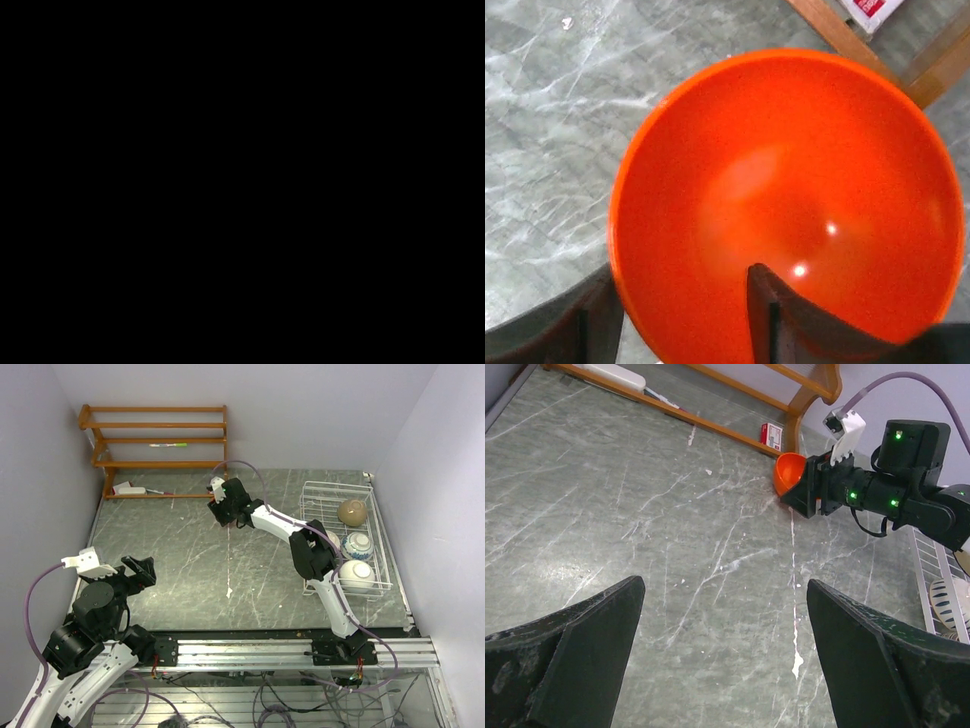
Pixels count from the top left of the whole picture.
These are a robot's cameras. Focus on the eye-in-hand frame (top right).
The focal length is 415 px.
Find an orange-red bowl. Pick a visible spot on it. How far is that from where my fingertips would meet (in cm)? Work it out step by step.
Where the fingertips would meet: pixel (693, 265), depth ≈ 14.9 cm
Orange-red bowl: pixel (778, 200), depth ≈ 15.9 cm
Ahead = object depth − fingertip depth = 15.9 − 14.9 = 1.0 cm
Right of the fingertips ≈ 3.3 cm
Down from the fingertips ≈ -2.4 cm
Total distance = √(ahead² + right² + down²) = √(1.0² + 3.3² + (-2.4)²) = 4.2 cm
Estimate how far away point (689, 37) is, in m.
0.179
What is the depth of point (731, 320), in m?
0.151
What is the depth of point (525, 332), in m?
0.079
